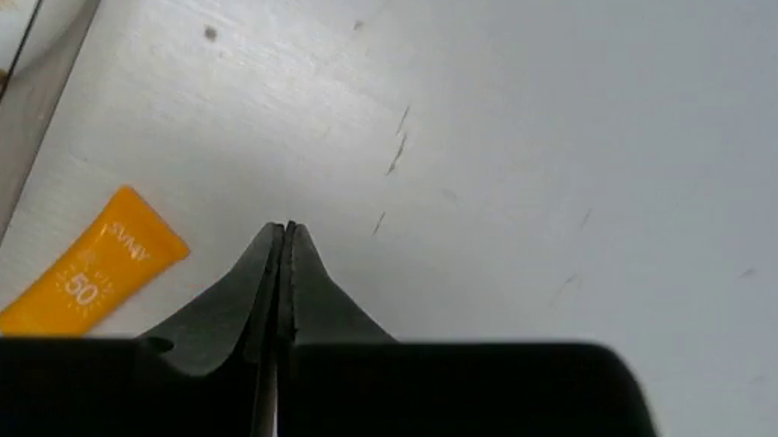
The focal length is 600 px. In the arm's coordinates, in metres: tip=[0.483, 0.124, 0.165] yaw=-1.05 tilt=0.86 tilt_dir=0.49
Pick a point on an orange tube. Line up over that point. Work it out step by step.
Orange tube: at (126, 247)
Where the gripper would land: (285, 197)
Error right in the picture ~ -0.076 m
Error up in the picture ~ -0.024 m
Picture right, in the arm's axes = (cos(yaw), sin(yaw)) = (cos(-1.05), sin(-1.05)) = (0.498, -0.867)
Picture up, in the arm's axes = (-sin(yaw), cos(yaw)) = (0.867, 0.498)
Move = error right * picture right + error up * picture up = -0.076 * (0.498, -0.867) + (-0.024) * (0.867, 0.498) = (-0.059, 0.054) m
New position = tip + move = (0.483, 0.124) + (-0.059, 0.054) = (0.424, 0.178) m
Distance to move = sqrt((-0.059)**2 + 0.054**2) = 0.080 m
Lined up before moving (within 0.02 m)? 0.080 >= 0.02, so no
